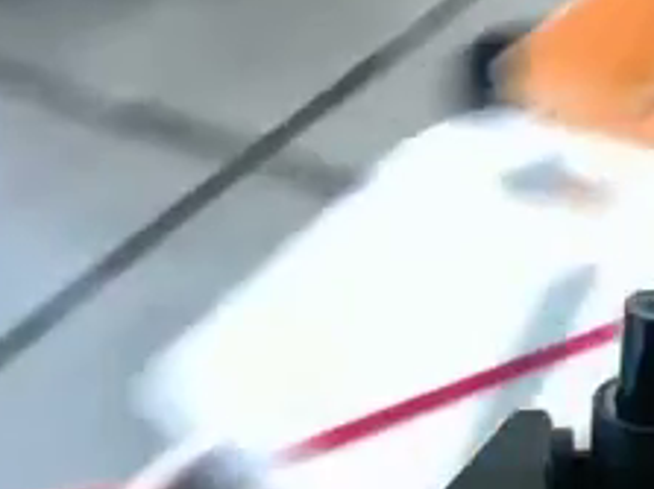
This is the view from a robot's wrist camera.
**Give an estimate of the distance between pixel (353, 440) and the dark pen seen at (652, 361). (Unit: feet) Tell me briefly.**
Estimated: 1.1 feet.

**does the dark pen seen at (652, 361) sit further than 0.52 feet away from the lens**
No.

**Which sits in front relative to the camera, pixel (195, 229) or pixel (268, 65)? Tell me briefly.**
Going with pixel (195, 229).

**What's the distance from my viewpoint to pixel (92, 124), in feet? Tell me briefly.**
About 8.5 feet.

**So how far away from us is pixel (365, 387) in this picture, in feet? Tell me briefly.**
1.4 feet from the camera.

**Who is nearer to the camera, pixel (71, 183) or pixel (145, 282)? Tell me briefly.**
Pixel (145, 282) is the nearer one.

